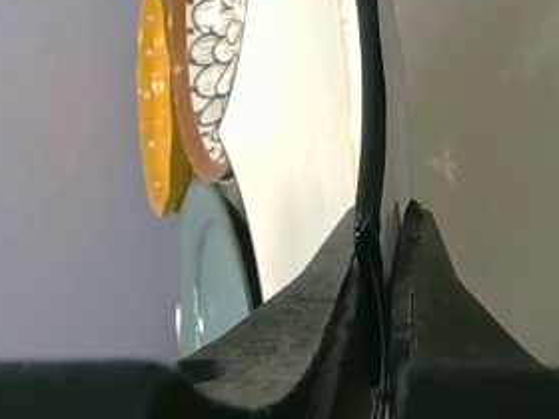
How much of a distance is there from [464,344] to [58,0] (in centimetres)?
78.7

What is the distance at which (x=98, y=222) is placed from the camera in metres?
0.821

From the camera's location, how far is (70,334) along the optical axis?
0.816 metres

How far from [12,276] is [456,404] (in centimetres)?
80.8

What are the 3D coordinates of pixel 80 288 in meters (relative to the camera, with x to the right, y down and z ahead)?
(-0.189, 0.074, 0.818)

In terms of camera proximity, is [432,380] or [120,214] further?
[120,214]

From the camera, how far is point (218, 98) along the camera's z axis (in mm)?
523

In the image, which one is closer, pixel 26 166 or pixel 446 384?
pixel 446 384

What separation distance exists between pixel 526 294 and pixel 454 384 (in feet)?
0.724

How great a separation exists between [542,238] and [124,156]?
0.638 m

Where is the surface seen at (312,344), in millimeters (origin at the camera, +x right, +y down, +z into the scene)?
(4, 14, 85)

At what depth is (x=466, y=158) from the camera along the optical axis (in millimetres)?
276

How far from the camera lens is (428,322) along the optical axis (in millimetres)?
89

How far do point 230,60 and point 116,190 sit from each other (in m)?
0.338

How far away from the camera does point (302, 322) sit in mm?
92

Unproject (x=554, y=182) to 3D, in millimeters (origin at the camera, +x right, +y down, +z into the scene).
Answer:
(82, -8, 226)

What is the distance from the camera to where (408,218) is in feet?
0.434

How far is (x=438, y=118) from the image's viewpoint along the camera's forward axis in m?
0.292

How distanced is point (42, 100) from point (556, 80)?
66.0cm

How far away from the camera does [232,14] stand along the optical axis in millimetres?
514
